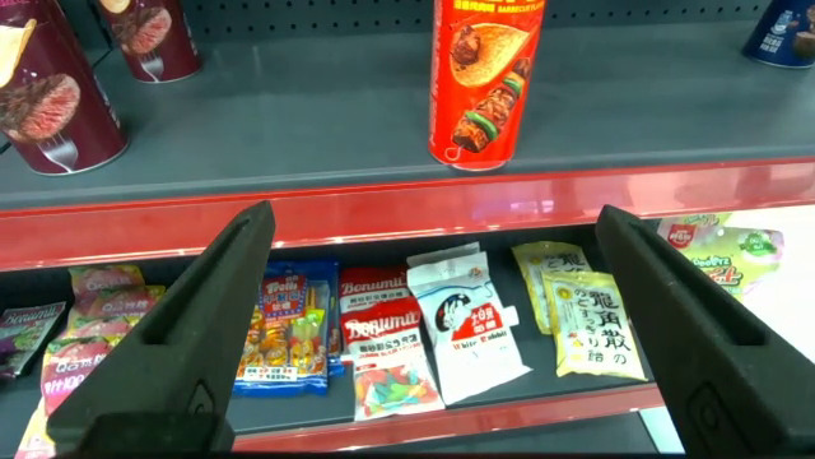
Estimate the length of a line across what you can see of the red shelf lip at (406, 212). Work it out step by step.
Actual span ≈ 4.0 cm
Opposite edges: (404, 182), (409, 238)
Apparent span = sqrt((409 - 404)^2 + (238 - 182)^2) = 56 px
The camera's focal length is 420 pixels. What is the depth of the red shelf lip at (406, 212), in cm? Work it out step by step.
Depth = focal length * actual span / apparent span = 420 * 4.0 / 56 = 30.0 cm
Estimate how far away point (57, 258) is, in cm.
28.6
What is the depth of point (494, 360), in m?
0.626
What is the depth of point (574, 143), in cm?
32.4
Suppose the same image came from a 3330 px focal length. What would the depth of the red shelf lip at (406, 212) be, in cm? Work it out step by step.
Depth = focal length * actual span / apparent span = 3330 * 4.0 / 56 = 237.9 cm
